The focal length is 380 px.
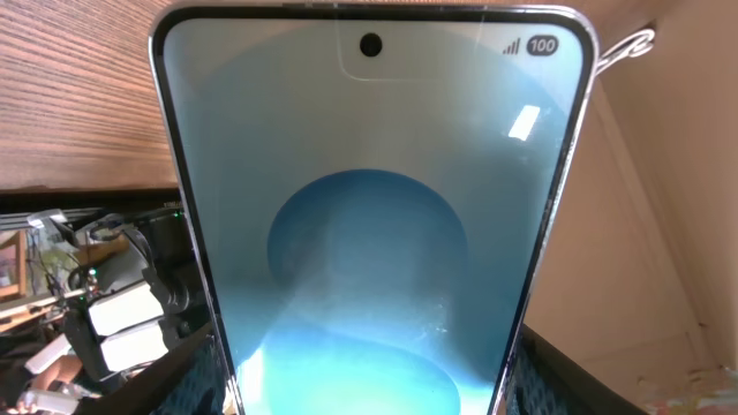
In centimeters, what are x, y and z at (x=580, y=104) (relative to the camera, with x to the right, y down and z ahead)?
(3.5, -1.7, 6.2)

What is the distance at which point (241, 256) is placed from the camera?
7.6 centimetres

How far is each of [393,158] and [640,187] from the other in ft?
3.176

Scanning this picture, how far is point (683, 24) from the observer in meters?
0.537

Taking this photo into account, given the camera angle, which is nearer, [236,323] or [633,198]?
[236,323]

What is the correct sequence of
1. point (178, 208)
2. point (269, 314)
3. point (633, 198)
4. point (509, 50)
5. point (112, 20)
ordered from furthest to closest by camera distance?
point (633, 198) → point (178, 208) → point (112, 20) → point (269, 314) → point (509, 50)

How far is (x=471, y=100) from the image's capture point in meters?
0.062

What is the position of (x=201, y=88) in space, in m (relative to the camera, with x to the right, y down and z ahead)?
(-0.028, -0.020, 0.062)

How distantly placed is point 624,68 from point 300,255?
34.18 inches

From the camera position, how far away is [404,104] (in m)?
0.063

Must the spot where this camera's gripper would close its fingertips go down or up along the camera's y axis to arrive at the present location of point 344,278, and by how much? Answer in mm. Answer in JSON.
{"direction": "up", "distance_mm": 19}

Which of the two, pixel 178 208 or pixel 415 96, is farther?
pixel 178 208

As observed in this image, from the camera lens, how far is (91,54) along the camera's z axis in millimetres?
193

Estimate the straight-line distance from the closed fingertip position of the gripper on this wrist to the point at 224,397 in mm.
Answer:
40

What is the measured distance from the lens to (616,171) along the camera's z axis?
83.3 centimetres

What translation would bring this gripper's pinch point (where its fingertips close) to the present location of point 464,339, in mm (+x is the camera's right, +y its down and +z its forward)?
(22, -4, -10)

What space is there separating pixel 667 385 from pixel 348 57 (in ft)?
3.742

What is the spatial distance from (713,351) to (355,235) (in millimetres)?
1118

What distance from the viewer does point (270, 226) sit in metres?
0.073

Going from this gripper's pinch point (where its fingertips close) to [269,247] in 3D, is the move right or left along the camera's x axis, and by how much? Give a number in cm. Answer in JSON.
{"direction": "left", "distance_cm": 1.9}

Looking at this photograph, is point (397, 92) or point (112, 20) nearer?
point (397, 92)

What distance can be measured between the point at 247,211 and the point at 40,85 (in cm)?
21.4

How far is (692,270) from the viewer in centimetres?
77.2

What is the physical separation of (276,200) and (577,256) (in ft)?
3.121

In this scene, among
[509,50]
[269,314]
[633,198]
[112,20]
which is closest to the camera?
[509,50]

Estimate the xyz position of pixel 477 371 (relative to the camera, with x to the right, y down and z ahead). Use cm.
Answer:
(2.6, 3.9, 8.9)

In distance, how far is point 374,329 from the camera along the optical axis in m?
0.084
